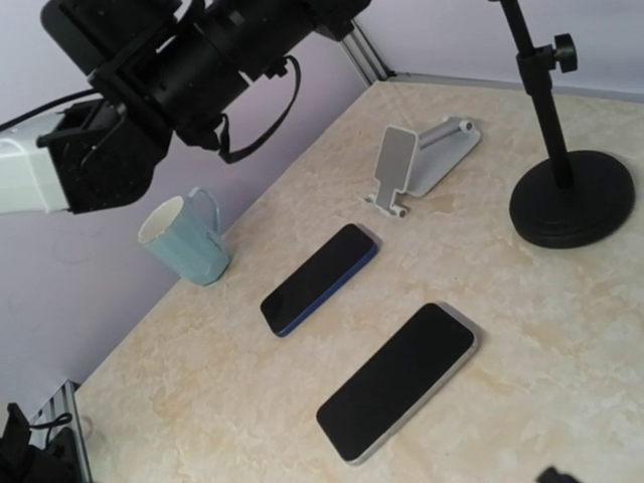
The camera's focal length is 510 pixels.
pixel <115, 413> observed depth - 24.7 in
farther of pixel <440, 426> and pixel <89, 44> - Pixel <440, 426>
pixel <335, 74> depth (from camera) - 33.7 in
measured distance pixel <306, 161> to pixel <440, 426> - 19.9 in
pixel <251, 372> depth estimate - 20.9 in
depth of pixel <306, 161> - 31.0 in
distance camera to pixel <361, 316> - 19.6 in
pixel <251, 372> to pixel <89, 44> dist - 14.4 in
